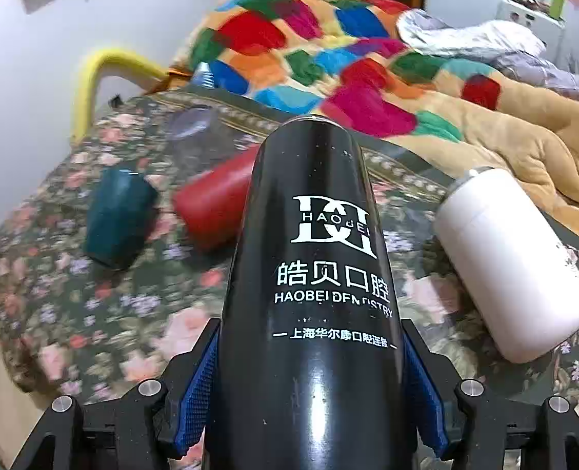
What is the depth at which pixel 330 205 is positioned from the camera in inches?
4.35

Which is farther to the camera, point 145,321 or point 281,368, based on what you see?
point 145,321

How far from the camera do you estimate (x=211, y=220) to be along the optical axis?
25.0cm

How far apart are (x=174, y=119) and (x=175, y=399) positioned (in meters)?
0.283

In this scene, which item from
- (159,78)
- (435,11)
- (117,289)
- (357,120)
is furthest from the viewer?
(435,11)

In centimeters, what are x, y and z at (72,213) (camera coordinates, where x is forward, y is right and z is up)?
(40.2, -33.3, 3.5)

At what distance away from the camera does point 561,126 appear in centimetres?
38.8

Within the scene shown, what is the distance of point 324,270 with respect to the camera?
93 mm

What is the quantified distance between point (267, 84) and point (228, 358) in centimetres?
59.8

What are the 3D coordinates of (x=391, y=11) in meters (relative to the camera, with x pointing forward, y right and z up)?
(0.753, 0.296, 0.688)

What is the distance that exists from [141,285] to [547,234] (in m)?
0.340

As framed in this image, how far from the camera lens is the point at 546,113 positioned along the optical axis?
40.8cm

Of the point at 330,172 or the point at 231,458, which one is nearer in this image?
the point at 231,458

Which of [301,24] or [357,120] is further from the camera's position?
[301,24]

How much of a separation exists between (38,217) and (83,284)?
0.265 m

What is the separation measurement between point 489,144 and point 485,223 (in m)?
0.375

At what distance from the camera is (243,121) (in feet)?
1.741

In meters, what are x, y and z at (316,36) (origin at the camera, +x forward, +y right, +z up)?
(0.702, 0.063, 0.513)

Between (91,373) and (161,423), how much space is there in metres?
0.237

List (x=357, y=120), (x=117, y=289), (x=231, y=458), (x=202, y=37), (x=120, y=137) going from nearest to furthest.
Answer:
(x=231, y=458), (x=117, y=289), (x=357, y=120), (x=120, y=137), (x=202, y=37)

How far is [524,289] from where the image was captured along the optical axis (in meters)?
0.156

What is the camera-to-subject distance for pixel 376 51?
2.068 feet

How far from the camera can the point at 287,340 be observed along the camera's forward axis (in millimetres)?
79
